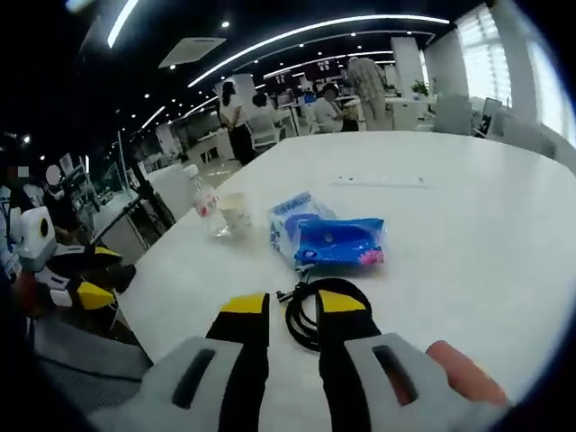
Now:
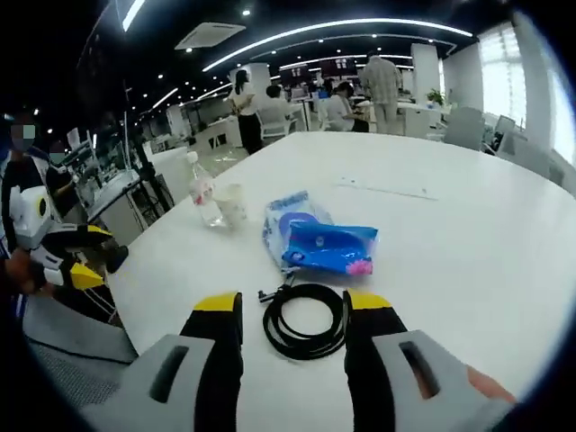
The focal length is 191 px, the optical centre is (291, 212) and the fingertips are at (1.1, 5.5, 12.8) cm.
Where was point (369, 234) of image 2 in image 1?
[375, 225]
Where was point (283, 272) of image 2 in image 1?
[297, 270]
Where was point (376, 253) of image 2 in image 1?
[385, 242]
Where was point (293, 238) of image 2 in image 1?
[303, 238]
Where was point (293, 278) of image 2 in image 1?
[308, 275]
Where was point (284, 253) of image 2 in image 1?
[296, 252]
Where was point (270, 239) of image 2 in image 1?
[279, 242]
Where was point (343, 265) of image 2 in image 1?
[355, 257]
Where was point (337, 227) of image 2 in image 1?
[343, 222]
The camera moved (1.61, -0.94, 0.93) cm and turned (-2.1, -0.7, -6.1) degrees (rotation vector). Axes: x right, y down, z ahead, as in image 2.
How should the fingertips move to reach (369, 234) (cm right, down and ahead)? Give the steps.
In image 1: (375, 225)
Lens distortion: small
Corrected for the turn = (375, 225) rotated by (2.1, 0.7, 6.1) degrees = (376, 227)
Shift in x = 376 - 369 = 7 px, too small to triangulate
Depth ≈ 25.3 cm
Right of the camera ≈ 11.1 cm
Down from the camera ≈ 3.1 cm
Offset = (right, down, depth) - fingertips = (11.1, 3.1, 25.3) - (1.1, 5.5, 12.8) = (10.0, -2.4, 12.5) cm
Is that point where the fingertips would close? no
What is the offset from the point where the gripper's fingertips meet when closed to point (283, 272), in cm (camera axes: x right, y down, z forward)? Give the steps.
In image 1: (297, 270)
Lens distortion: too large to triangulate
Depth ≈ 27.2 cm
Right of the camera ≈ -1.2 cm
Down from the camera ≈ 8.8 cm
Offset = (right, down, depth) - fingertips = (-1.2, 8.8, 27.2) - (1.1, 5.5, 12.8) = (-2.3, 3.3, 14.4) cm
Is that point where the fingertips would close? no
